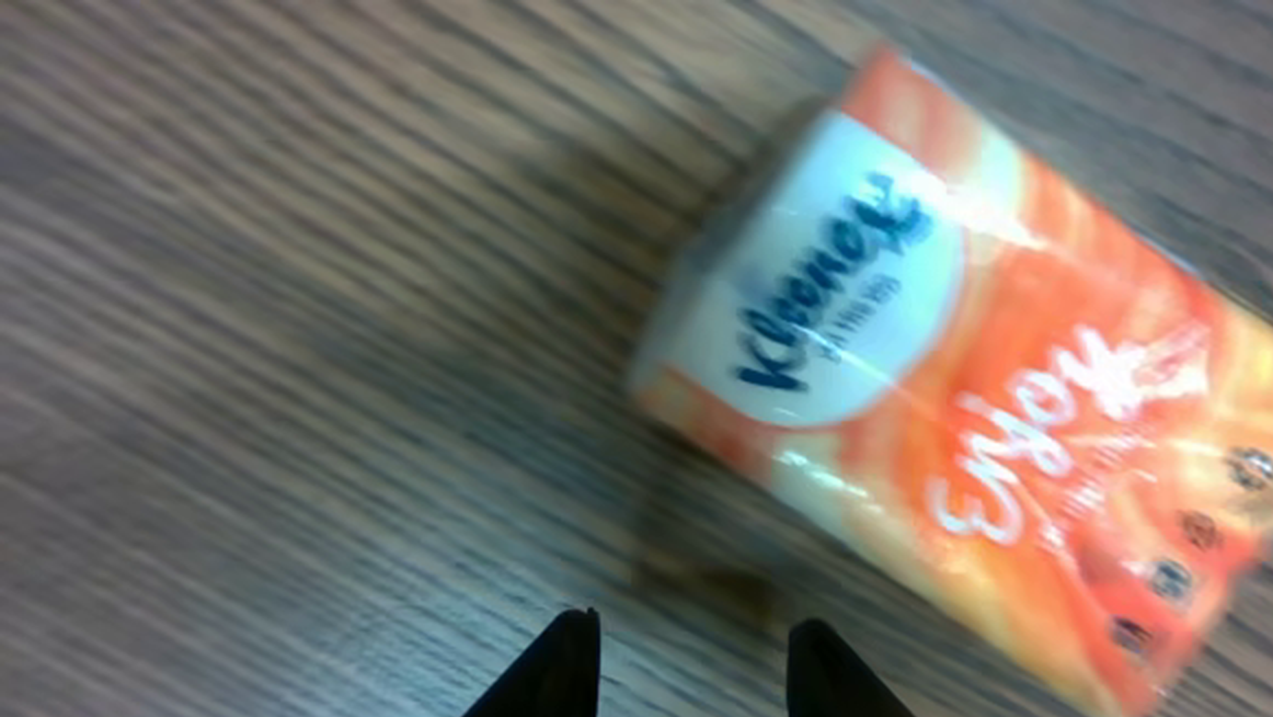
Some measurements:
Distance of the orange-and-white Kleenex tissue pack from the lens? No need to be exact. Reply in plain English.
Answer: The camera is 3 in from the orange-and-white Kleenex tissue pack.
Looking at the orange-and-white Kleenex tissue pack, how wide is it? No need to be exact. Reply in plain English.
Answer: Around 2 in across.
Whats the length of the orange-and-white Kleenex tissue pack
No need to be exact. Reply in plain English.
Answer: 3 in.
